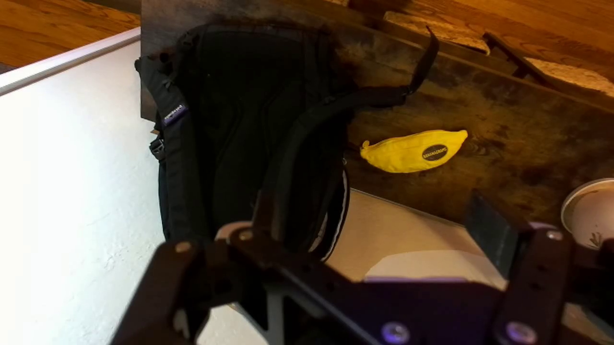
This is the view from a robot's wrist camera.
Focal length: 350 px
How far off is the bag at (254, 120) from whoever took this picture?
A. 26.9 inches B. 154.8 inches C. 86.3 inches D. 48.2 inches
A. 26.9 inches
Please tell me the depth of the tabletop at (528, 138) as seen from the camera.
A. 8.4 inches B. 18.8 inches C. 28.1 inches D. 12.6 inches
C. 28.1 inches
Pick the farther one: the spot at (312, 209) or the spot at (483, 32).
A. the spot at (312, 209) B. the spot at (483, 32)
B. the spot at (483, 32)
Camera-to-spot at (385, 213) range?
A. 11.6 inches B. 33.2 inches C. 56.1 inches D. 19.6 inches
B. 33.2 inches
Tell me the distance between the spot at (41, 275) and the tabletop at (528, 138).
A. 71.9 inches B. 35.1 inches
B. 35.1 inches
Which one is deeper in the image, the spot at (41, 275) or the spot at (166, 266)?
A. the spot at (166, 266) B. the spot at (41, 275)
B. the spot at (41, 275)
